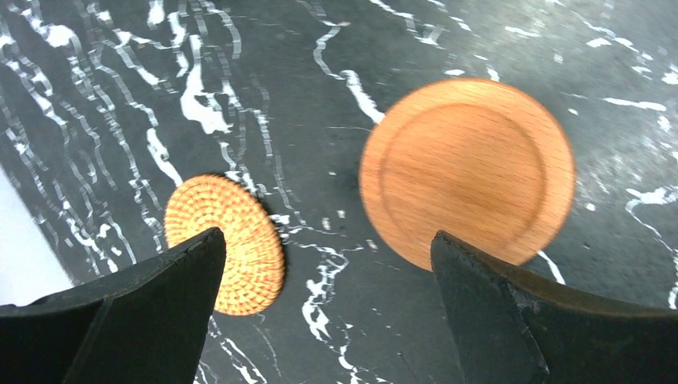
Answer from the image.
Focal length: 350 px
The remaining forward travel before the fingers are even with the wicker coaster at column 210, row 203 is 6 centimeters.
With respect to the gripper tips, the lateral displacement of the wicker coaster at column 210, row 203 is 8 centimeters left.
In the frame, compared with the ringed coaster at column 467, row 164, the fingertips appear lower.
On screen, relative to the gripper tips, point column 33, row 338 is lower.
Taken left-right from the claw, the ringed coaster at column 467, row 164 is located 6 centimeters right.
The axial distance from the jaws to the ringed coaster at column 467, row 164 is 2 centimeters.
